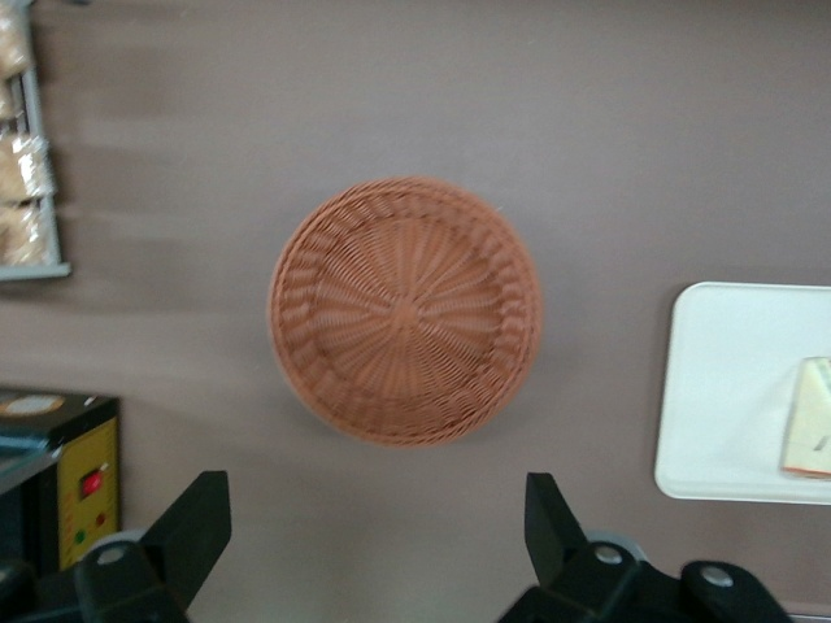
Going 10 inches along the direction the fingers point: short of the basket at pixel 405,313 still? (Y/N)

Y

